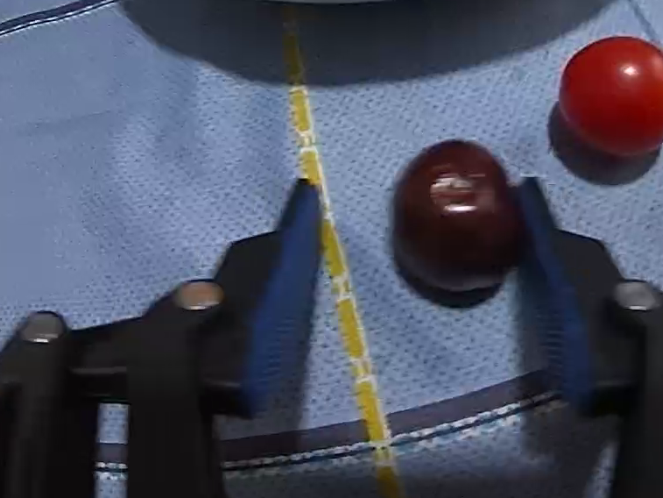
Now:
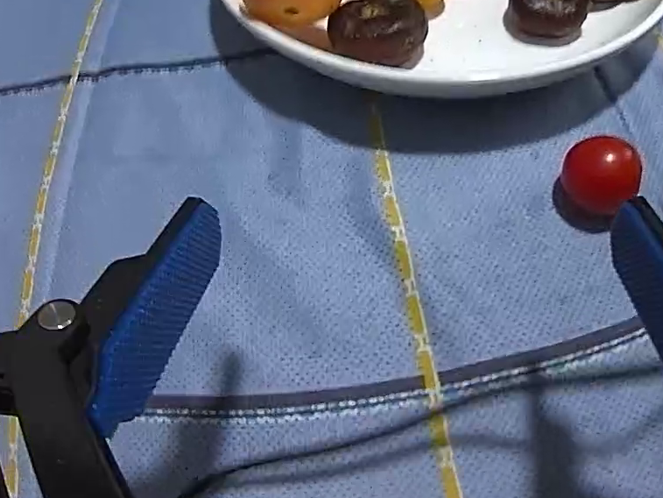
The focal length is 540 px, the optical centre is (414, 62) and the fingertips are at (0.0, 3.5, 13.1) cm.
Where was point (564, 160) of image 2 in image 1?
[561, 77]
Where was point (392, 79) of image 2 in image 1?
out of view
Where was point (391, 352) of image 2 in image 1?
[317, 385]
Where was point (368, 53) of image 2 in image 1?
out of view
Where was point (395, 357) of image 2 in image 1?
[324, 393]
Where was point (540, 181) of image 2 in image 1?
[529, 111]
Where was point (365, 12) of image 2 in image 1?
out of view
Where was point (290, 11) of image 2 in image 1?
out of view
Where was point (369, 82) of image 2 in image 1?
out of view
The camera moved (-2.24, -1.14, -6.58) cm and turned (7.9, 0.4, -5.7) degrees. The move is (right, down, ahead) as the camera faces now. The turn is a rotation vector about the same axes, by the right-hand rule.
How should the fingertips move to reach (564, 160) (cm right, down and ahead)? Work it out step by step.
Same point in image 1: (561, 77)
Lens distortion: too large to triangulate
Estimated depth ≈ 19.5 cm
Right of the camera ≈ 5.6 cm
Down from the camera ≈ 3.7 cm
From the fingertips = (right, down, depth) − fingertips = (5.6, 3.7, 19.5) − (0.0, 3.5, 13.1) = (5.6, 0.2, 6.4) cm
Between the fingers? no
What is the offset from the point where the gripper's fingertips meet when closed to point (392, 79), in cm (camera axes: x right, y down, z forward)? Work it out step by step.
Same point in image 1: out of view, so can't triangulate
Estimated depth ≈ 19.5 cm
Right of the camera = (x − centre x) × depth ÷ focal length = (392 − 414) × 19.5 ÷ 540 = -0.8 cm
Down from the camera = (y − centre y) × depth ÷ focal length = (79 − 62) × 19.5 ÷ 540 = 0.6 cm
From the fingertips = (right, down, depth) − fingertips = (-0.8, 0.6, 19.5) − (0.0, 3.5, 13.1) = (-0.8, -2.9, 6.4) cm
Between the fingers? no
